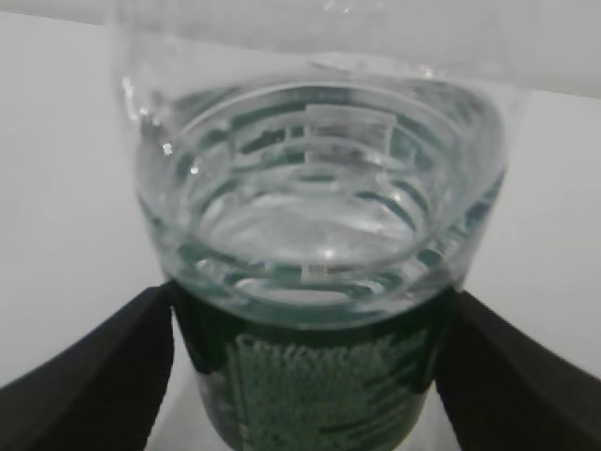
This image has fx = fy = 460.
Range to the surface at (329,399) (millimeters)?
75
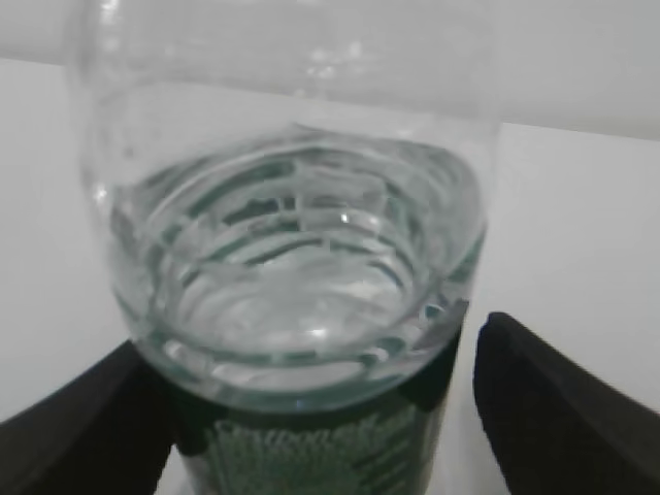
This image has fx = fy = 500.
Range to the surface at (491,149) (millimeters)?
272
